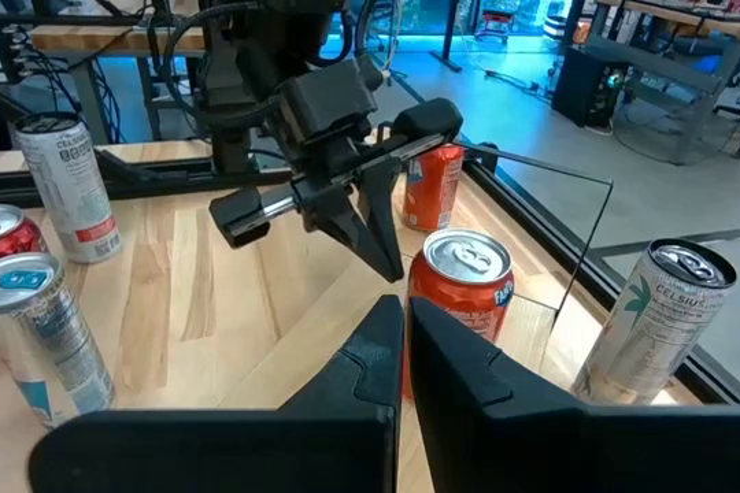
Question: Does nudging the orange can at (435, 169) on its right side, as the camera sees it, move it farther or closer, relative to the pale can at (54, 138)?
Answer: Closer

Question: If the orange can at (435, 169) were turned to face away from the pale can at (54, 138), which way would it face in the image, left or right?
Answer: Right

